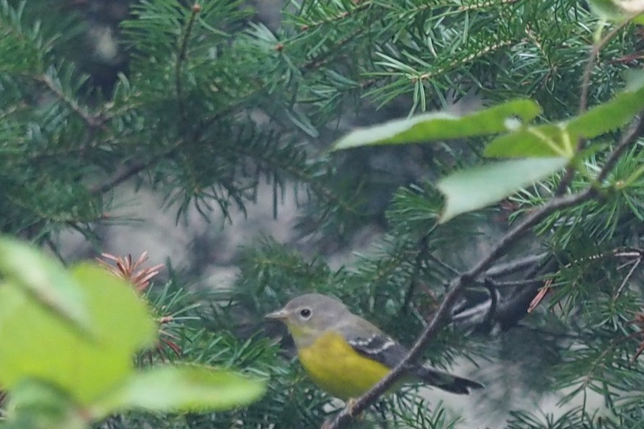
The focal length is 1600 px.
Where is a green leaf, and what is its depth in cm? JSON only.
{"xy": [442, 125], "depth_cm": 74.1}
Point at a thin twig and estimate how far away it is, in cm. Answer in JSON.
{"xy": [459, 287], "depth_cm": 82.5}
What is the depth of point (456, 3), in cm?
113.5
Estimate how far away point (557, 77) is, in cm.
112.3
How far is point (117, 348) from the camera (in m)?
0.684
